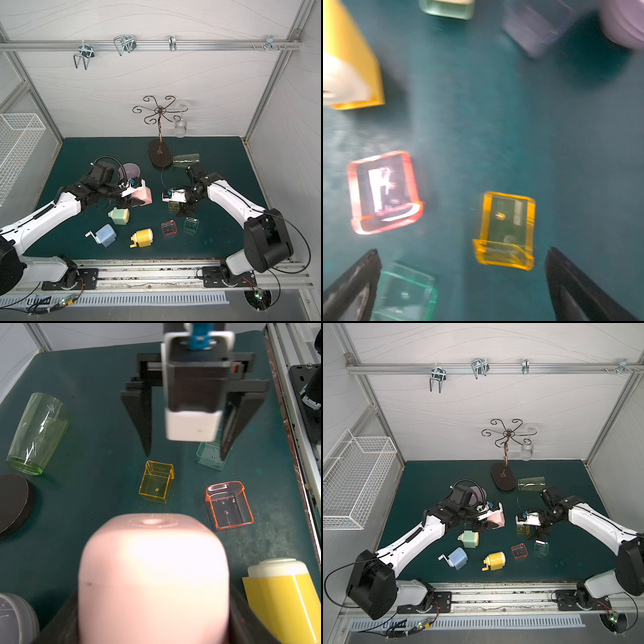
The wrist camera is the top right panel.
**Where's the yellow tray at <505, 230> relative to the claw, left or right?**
The yellow tray at <505, 230>? right.

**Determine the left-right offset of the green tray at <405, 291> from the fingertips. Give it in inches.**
Roughly 2.2 in left.

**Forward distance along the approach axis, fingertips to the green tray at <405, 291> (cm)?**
About 4.2 cm, forward only.

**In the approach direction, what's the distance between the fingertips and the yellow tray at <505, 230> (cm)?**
About 8.1 cm along the axis.

